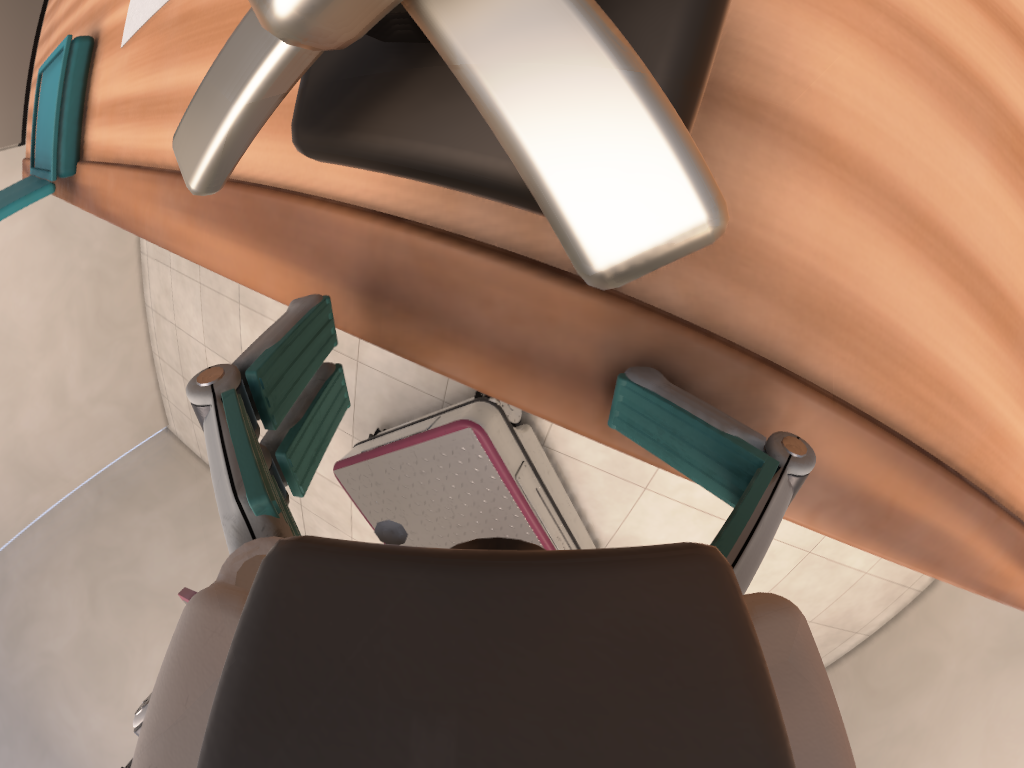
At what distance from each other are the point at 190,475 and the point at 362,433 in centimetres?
152.3

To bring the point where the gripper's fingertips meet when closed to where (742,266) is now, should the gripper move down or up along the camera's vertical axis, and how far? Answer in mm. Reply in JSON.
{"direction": "up", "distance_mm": 27}

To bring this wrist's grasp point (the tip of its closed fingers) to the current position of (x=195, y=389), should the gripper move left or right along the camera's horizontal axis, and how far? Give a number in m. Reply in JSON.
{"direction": "left", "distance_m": 0.068}

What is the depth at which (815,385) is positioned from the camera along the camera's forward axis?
107 mm

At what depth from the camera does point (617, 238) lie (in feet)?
0.11

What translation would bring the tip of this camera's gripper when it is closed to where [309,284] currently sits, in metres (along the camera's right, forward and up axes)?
(-0.077, 0.015, 0.033)

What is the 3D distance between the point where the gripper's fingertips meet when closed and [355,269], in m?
0.06

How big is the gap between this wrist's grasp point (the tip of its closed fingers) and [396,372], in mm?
1052

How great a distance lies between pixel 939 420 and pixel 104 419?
2811 millimetres

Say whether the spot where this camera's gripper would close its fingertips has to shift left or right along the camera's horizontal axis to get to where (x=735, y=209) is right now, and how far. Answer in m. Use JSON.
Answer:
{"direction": "right", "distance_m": 0.068}

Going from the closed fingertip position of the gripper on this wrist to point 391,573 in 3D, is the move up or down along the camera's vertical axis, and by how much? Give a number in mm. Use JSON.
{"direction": "down", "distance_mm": 18}

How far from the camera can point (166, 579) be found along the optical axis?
4.237ft

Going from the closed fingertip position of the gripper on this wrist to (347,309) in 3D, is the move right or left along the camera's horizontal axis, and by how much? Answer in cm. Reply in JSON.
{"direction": "left", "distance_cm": 5.9}

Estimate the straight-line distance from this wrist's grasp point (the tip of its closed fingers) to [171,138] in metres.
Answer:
0.24

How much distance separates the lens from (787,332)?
0.348 ft

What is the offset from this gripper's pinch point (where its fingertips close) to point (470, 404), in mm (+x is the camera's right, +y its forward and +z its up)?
(-89, 781, -53)

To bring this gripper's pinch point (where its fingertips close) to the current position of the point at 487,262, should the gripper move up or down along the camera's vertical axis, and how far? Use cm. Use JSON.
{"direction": "up", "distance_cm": 3.0}

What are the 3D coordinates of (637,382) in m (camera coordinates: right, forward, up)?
(0.034, 0.109, 0.000)

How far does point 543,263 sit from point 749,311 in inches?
2.58

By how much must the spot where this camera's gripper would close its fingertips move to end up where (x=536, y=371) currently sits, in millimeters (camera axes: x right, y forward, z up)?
(12, -1, -3)
